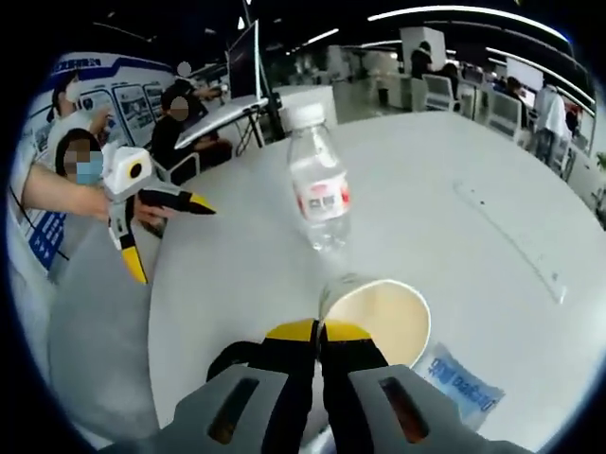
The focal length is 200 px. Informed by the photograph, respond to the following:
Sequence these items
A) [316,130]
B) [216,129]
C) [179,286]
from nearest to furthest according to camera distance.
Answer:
[316,130], [179,286], [216,129]

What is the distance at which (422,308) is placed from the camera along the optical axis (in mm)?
104

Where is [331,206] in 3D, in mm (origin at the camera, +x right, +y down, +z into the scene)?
(16, -24, 196)

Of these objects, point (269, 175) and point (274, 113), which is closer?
point (269, 175)

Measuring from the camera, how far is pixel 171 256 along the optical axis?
0.995 feet

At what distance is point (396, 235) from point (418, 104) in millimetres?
3360

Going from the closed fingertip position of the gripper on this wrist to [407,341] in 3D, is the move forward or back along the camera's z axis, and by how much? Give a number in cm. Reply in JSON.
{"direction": "back", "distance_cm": 2.5}

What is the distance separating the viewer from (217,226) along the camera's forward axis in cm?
33.7

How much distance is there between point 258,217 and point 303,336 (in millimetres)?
270

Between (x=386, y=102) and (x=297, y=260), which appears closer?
(x=297, y=260)

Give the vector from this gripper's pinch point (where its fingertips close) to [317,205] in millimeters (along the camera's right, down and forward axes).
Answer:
(-9, -79, 64)

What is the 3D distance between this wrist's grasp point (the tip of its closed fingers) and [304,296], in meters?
0.097

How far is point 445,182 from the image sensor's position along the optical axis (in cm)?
32.1

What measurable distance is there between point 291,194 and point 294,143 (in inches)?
7.79

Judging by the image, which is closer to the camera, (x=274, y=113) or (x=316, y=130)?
(x=316, y=130)

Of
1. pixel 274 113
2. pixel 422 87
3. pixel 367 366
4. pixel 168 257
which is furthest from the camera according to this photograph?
pixel 422 87

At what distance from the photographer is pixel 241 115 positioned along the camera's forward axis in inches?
16.64

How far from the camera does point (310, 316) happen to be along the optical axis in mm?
202

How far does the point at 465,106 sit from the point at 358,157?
332.8 cm

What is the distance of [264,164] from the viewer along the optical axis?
0.480m

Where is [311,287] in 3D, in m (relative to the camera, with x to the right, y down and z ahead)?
(-0.004, 0.065, 0.227)

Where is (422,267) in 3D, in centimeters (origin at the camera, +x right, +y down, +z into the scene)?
(13.0, 4.4, 21.7)

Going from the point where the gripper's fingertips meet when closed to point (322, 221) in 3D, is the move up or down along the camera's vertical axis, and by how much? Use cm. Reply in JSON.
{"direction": "up", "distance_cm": 6.5}

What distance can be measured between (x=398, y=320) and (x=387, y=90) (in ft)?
15.502

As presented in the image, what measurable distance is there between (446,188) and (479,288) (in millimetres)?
201

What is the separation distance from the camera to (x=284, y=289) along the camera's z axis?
23.0 cm

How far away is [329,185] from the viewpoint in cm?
17.9
